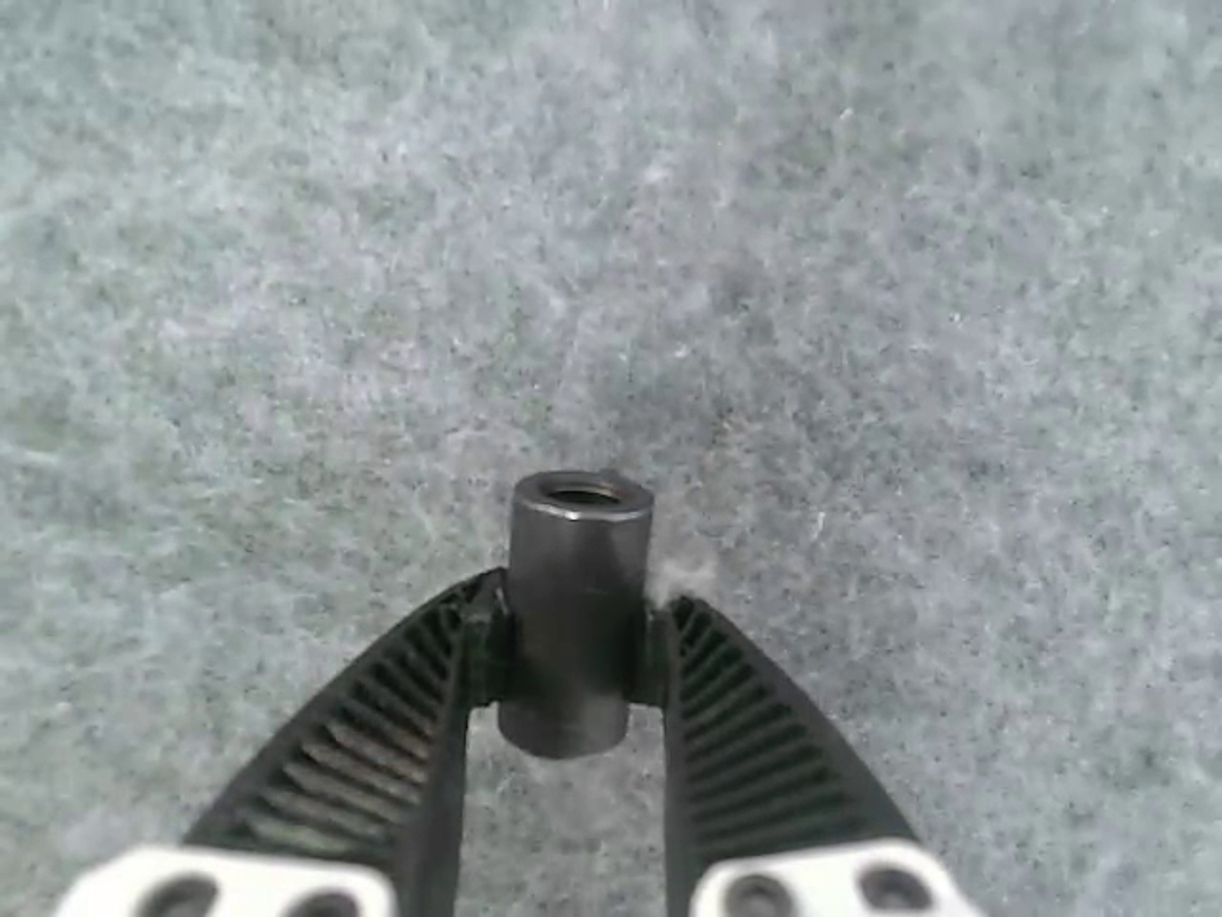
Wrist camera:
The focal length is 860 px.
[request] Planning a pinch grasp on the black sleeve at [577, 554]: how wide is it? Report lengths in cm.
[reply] 1.9cm.
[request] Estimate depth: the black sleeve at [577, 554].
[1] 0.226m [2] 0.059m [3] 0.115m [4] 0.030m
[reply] 3
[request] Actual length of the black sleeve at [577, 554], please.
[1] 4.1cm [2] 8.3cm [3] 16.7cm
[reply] 1
